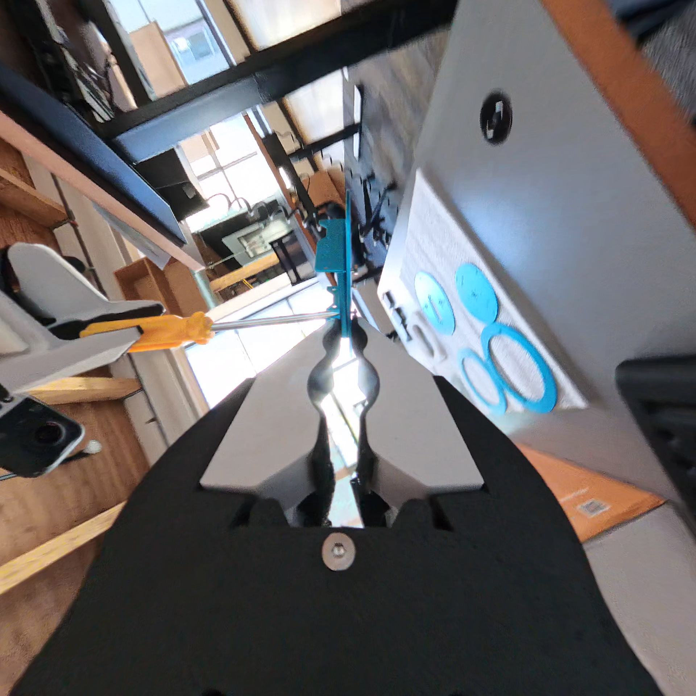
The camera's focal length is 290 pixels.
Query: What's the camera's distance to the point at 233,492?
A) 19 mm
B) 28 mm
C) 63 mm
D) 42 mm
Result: C)
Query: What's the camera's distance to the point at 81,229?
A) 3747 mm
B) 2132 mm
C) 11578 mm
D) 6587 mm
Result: A)
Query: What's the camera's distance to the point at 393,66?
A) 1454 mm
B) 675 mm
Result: A)
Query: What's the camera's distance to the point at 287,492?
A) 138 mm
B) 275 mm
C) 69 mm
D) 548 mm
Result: C)
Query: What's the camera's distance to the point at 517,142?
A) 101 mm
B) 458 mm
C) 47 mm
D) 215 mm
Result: D)
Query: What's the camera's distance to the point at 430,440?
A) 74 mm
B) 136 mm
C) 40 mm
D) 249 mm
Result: A)
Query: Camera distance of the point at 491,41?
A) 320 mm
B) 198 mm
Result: B)
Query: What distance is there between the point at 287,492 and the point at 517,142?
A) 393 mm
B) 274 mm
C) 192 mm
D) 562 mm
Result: B)
